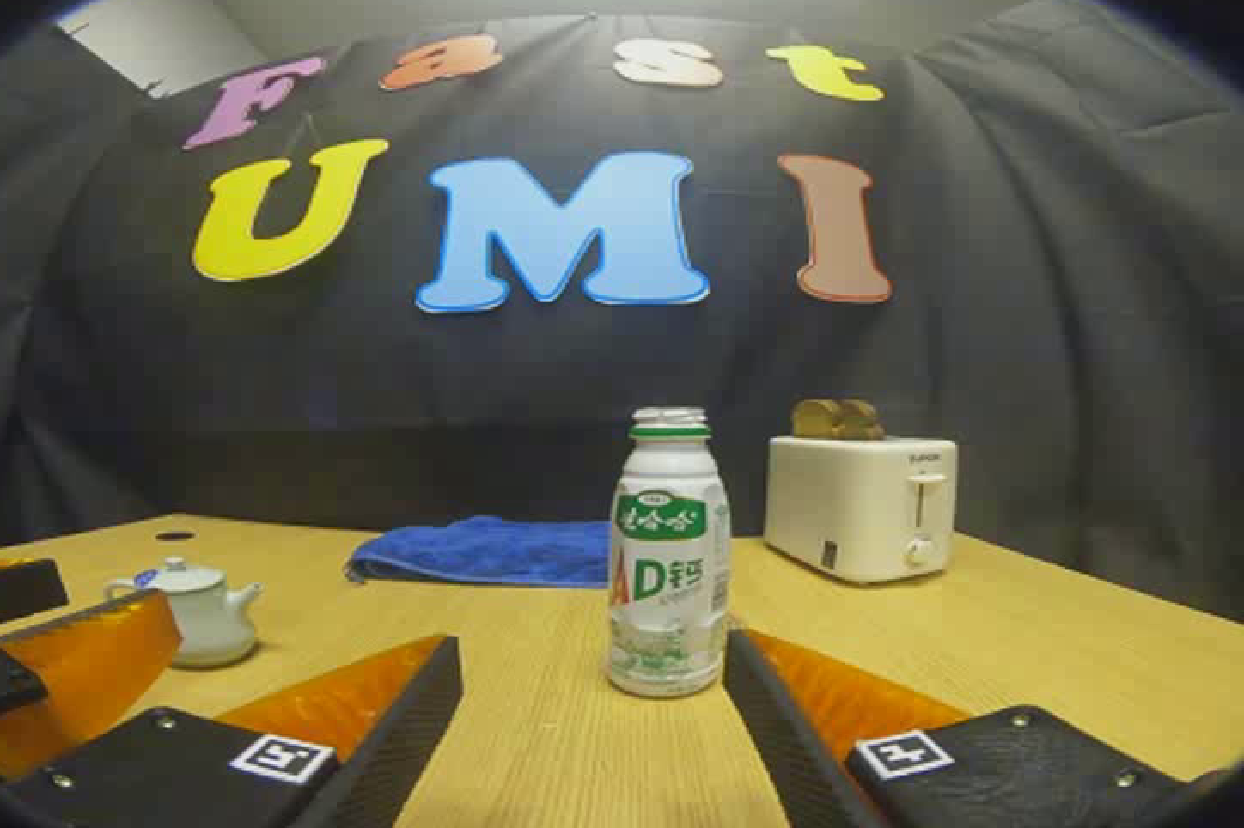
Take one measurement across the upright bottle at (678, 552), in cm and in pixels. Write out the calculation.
Real size: about 6.5 cm
Opposite edges: (608, 550), (730, 554)
Size in pixels = sqrt((730 - 608)^2 + (554 - 550)^2) = 122 px
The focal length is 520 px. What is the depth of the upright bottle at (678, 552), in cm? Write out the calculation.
Distance from the camera = focal length * real size / size in pixels = 520 * 6.5 / 122 = 27.7 cm
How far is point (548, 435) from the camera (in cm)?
65.3
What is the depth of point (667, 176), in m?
0.59
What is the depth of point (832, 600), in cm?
39.7
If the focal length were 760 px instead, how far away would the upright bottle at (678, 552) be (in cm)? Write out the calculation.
Distance from the camera = focal length * real size / size in pixels = 760 * 6.5 / 122 = 40.5 cm
